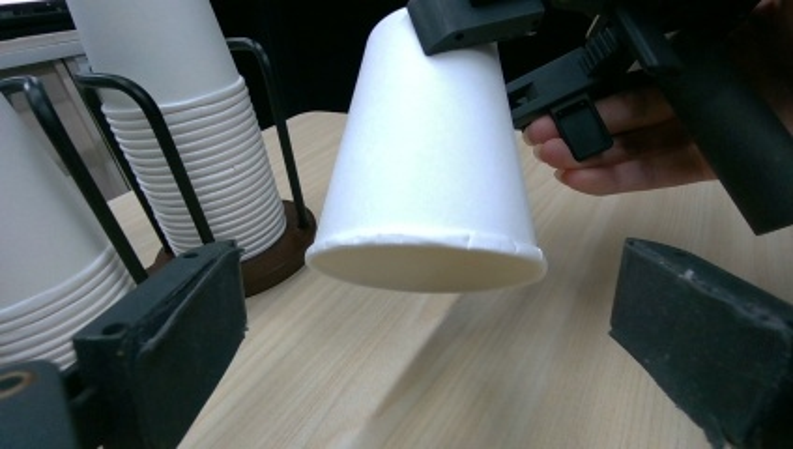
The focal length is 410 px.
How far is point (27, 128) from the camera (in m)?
0.17
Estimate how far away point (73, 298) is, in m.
0.17
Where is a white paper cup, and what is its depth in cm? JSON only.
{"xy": [427, 229], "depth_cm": 10.5}
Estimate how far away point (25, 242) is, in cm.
16.0
